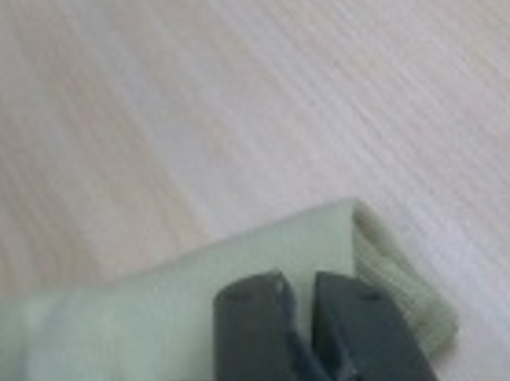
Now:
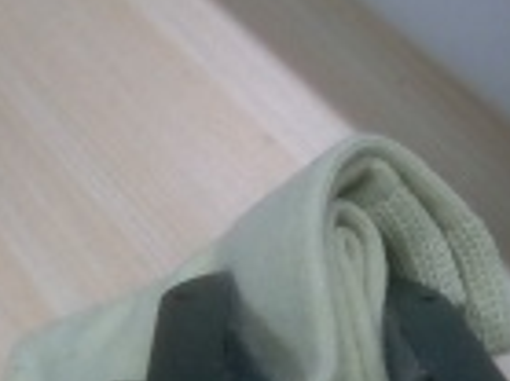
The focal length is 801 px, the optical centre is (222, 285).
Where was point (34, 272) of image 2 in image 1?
[146, 127]
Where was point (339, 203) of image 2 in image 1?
moved
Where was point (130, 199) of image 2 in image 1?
[294, 43]
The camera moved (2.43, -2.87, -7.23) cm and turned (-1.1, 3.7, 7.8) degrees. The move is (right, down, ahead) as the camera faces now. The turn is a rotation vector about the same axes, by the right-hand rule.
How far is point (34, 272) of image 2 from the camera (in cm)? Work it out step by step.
Same point in image 1: (146, 127)
Lens distortion: small
Without the rotation = (146, 127) rotated by (1.1, -3.7, -7.8) degrees = (71, 125)
Parallax in y = 125 - 272 = -147 px
Pixels from centre = 125 - 285 = -160 px
Depth = (focal length × move down - pixels from centre × move ahead) / parallax = (801 × (-2.87) - (-160) × (-7.23)) / (-147) = (-2298.87 - 1156.8) / (-147) = -3455.67 / (-147) = 23.5 cm
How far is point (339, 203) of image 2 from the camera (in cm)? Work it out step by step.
Same point in image 1: it moved, so can't triangulate
Depth ≈ 10.0 cm
